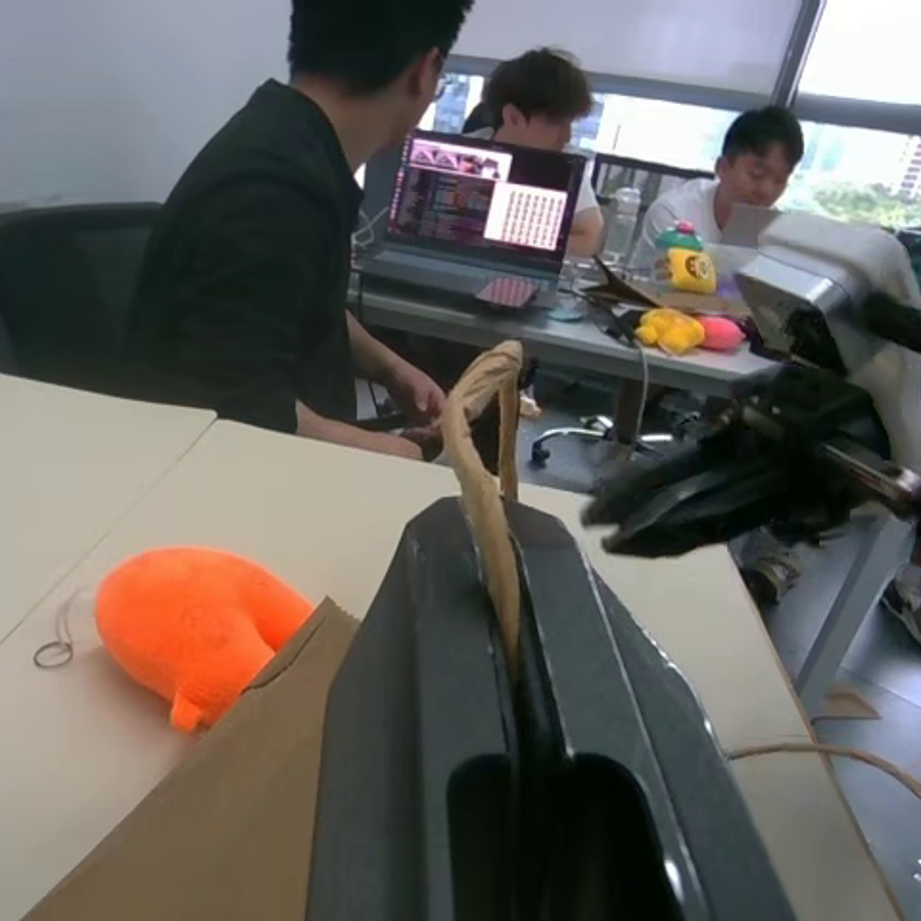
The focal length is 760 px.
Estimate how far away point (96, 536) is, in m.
0.48
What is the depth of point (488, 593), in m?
0.07
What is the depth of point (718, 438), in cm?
26.7
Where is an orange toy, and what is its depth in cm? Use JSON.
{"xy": [190, 618], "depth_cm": 34.5}
